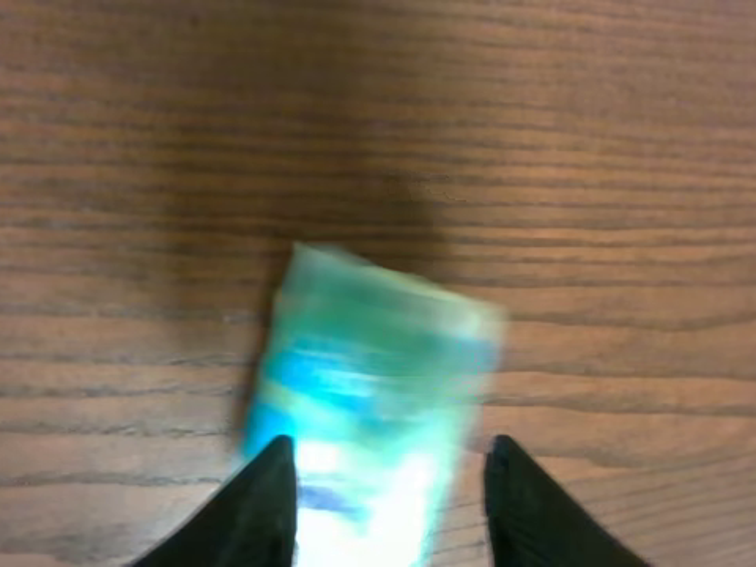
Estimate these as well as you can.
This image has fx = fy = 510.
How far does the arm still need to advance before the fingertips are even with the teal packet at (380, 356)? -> About 59 millimeters along the axis.
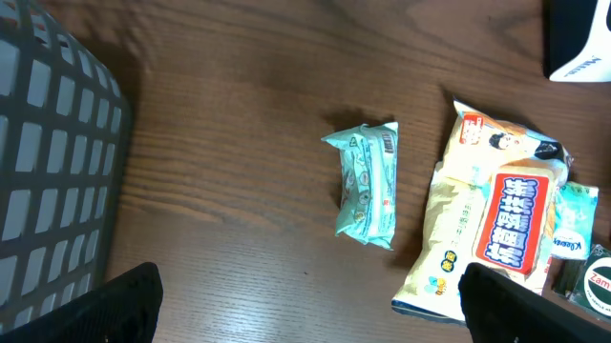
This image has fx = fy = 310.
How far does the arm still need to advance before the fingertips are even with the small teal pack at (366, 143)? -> About 193 millimeters along the axis.
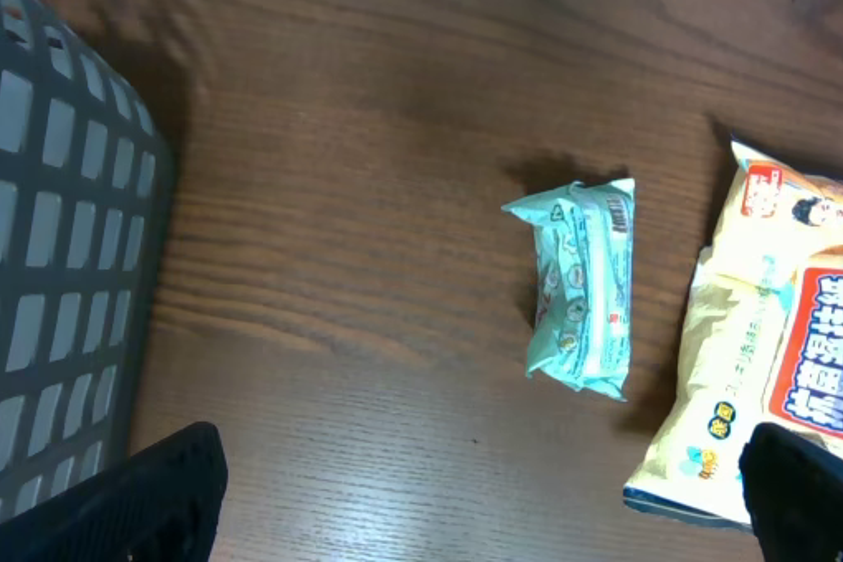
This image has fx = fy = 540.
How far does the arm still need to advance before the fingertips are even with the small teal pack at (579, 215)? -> About 193 millimeters along the axis.
